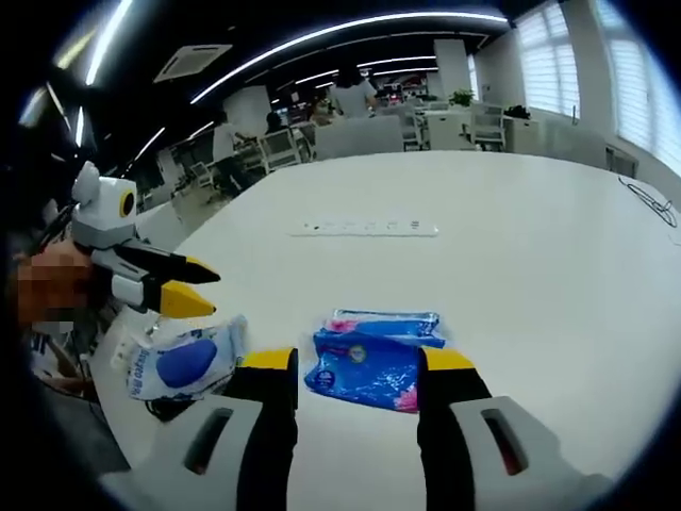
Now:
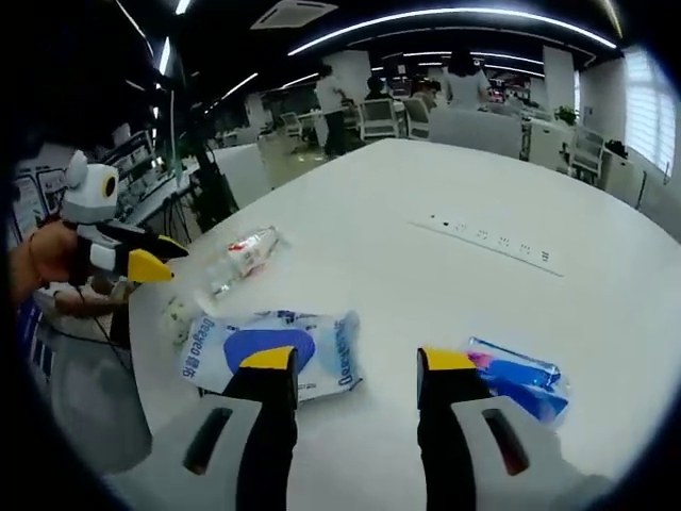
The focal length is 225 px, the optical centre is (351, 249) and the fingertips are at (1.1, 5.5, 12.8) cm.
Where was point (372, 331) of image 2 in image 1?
[258, 328]
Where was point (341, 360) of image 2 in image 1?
[232, 355]
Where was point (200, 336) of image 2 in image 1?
[140, 363]
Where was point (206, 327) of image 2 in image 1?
[144, 356]
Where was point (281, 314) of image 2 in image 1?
[193, 333]
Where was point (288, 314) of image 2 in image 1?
[198, 331]
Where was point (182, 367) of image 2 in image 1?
[131, 389]
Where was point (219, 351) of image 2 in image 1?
[154, 371]
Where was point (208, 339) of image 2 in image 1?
[146, 364]
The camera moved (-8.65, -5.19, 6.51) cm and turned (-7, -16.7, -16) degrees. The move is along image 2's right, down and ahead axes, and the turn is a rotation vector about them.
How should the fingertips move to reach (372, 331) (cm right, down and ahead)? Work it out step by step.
In image 1: (258, 328)
Lens distortion: too large to triangulate
Depth ≈ 24.7 cm
Right of the camera ≈ 2.5 cm
Down from the camera ≈ 9.5 cm
From the fingertips = (right, down, depth) - fingertips = (2.5, 9.5, 24.7) - (1.1, 5.5, 12.8) = (1.4, 4.0, 11.9) cm
If I closed now, would that point be between the fingertips? no
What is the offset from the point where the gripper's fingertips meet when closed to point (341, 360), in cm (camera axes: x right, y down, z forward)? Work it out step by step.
In image 1: (232, 355)
Lens distortion: large, but it has little effect on this depth
Corrected for the turn = (232, 355) rotated by (7, 16.7, 16) degrees = (292, 291)
Disparity in y = 291 - 360 = -69 px
Pixels from centre = 291 - 249 = 42 px
Depth = (focal length × move down - pixels from centre × move ahead) / disparity = (225 × (-5.19) - 42 × 6.51) / (-69) = (-1167.75 - 273.42) / (-69) = -1441.17 / (-69) = 20.9 cm
Right of the camera ≈ -1.1 cm
Down from the camera ≈ 11.3 cm
From the fingertips = (right, down, depth) - fingertips = (-1.1, 11.3, 20.9) - (1.1, 5.5, 12.8) = (-2.2, 5.8, 8.1) cm
If I closed now, would that point be between the fingertips? no
